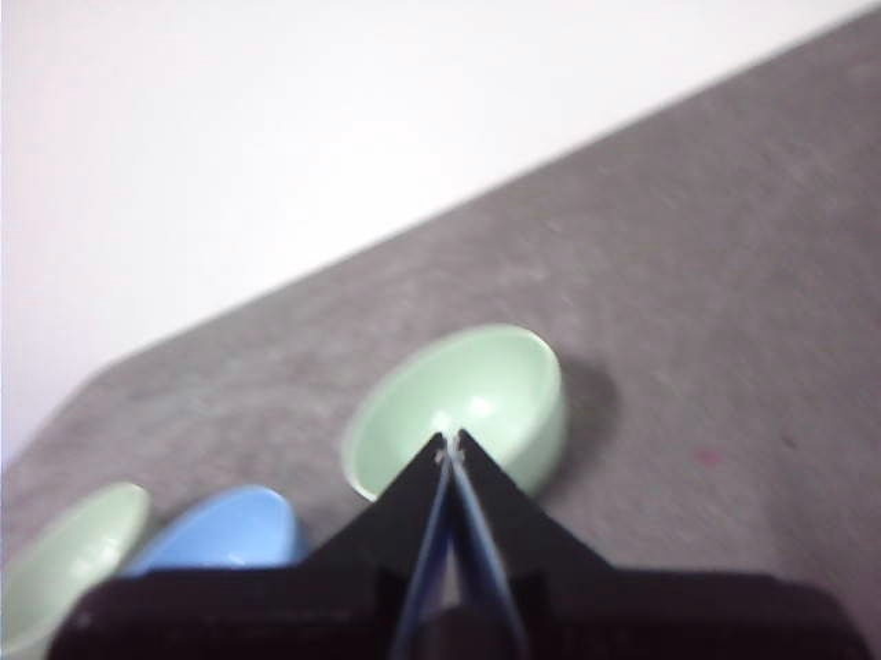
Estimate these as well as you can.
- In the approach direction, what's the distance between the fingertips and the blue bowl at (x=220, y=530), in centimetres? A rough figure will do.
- Approximately 21 centimetres
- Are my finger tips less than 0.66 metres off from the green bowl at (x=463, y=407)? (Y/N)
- Y
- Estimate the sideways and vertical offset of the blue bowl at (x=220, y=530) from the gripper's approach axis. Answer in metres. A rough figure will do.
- Left 0.15 metres, down 0.19 metres
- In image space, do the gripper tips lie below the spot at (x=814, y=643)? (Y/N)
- N
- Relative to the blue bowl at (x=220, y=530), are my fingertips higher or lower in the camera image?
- Higher
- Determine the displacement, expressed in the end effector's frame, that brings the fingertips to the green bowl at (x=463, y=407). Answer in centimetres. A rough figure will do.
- Right 1 centimetre, down 13 centimetres, forward 26 centimetres
